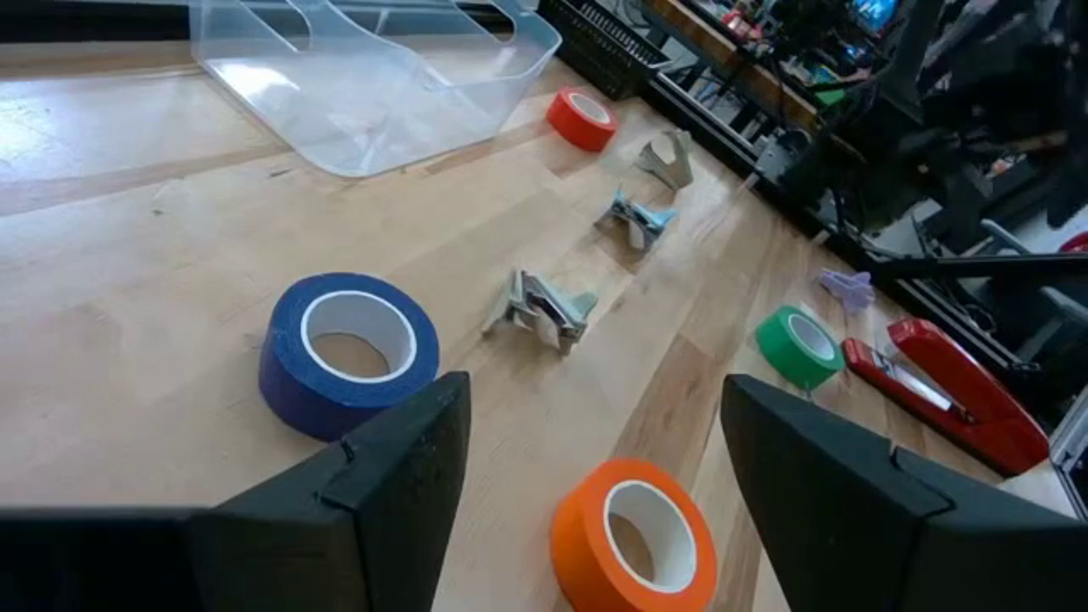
Of the stapler located at (969,408) and the purple-blue tape roll located at (323,400), the lower depth value goes to the purple-blue tape roll.
A gripper closing on the green tape roll located at (799,347) needs an opening of about 5.7cm.
The distance of the purple-blue tape roll located at (323,400) from the stapler located at (969,408) is about 52.1cm.
Looking through the camera, the orange-red tape roll located at (629,490) is about 22.8cm away.
